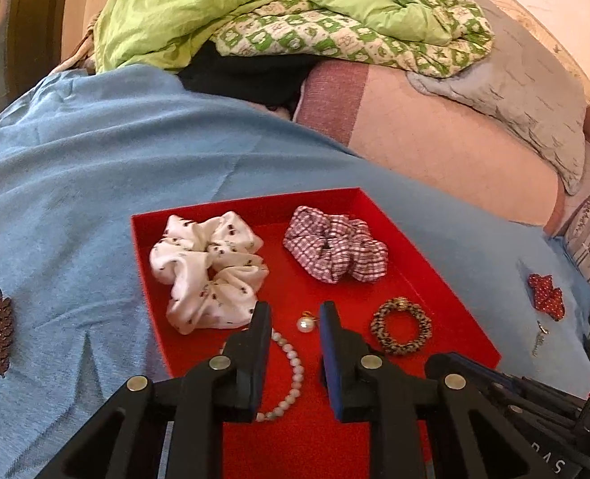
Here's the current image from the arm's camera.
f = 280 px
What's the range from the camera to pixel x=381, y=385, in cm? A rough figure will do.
Somewhere near 7 centimeters.

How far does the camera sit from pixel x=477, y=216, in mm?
Somewhere near 454 millimeters.

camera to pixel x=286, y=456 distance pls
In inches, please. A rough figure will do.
Close to 5 inches.

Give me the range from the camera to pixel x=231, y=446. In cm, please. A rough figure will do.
Somewhere near 12 centimeters.

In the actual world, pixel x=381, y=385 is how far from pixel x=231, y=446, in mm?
~113 millimeters

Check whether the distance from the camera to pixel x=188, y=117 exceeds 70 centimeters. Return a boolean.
False

